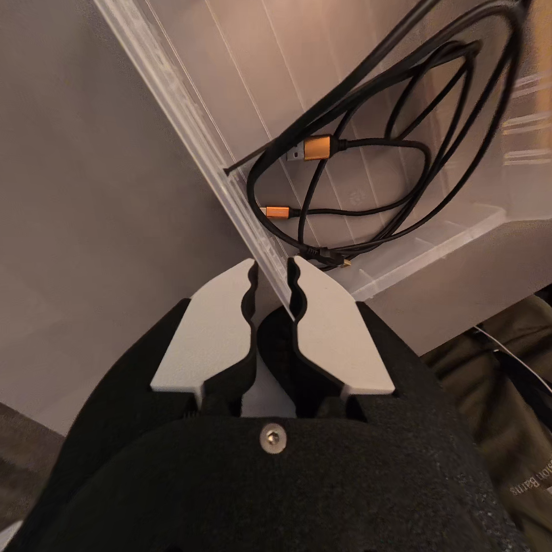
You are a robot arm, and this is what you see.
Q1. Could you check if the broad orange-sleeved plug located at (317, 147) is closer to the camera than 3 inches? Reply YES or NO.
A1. NO

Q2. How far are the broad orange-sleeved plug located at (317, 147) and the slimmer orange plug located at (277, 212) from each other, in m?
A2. 0.065 meters

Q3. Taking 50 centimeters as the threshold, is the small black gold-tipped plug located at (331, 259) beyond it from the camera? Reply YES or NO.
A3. NO

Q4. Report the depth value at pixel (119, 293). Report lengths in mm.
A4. 219 millimeters

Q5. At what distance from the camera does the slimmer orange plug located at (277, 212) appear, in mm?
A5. 208 millimeters

